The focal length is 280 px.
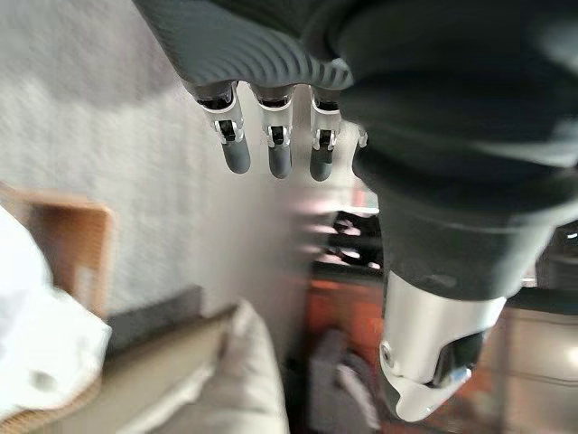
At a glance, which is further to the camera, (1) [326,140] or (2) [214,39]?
(1) [326,140]

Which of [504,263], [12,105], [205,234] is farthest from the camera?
[205,234]

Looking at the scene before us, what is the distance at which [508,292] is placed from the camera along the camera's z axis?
0.248ft

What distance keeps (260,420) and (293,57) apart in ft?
2.332

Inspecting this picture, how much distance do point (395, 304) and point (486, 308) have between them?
0.100ft

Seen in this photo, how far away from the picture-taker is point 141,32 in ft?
2.361

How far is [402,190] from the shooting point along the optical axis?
0.065m

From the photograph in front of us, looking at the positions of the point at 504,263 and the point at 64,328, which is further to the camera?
the point at 64,328

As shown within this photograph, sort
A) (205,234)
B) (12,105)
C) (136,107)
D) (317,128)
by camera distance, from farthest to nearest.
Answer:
(205,234) → (136,107) → (12,105) → (317,128)

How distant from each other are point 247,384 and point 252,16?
2.493ft

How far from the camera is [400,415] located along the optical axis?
0.144 m

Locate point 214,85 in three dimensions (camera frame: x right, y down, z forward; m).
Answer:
(-0.029, -0.052, 0.100)

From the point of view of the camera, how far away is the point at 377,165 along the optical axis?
2.68 inches

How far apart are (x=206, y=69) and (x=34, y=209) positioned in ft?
1.613

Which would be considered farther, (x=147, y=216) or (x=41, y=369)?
(x=147, y=216)

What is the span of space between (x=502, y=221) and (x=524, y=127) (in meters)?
0.018

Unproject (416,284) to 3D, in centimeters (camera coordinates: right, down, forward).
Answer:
(3.8, 1.7, 9.0)

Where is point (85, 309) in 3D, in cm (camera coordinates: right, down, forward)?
(-31.7, 11.8, 42.0)

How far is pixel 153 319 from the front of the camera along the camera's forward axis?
0.821 metres

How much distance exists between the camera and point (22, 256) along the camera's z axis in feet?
0.958

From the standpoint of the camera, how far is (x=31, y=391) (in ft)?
1.073

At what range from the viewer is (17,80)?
0.487 metres

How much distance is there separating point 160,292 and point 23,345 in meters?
0.539
